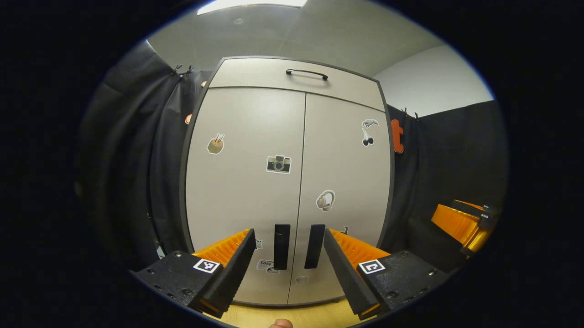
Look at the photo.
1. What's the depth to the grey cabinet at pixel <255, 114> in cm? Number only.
28.0
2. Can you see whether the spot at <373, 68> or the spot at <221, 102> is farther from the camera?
spot at <373, 68>
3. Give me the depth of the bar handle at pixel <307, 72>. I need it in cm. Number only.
31.2
